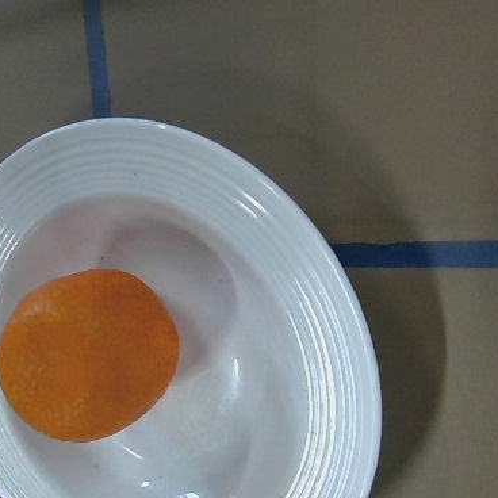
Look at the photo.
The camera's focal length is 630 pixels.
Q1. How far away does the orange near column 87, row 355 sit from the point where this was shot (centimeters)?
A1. 23.7 centimeters.

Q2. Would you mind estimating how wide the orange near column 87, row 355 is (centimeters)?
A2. 7.4 centimeters.

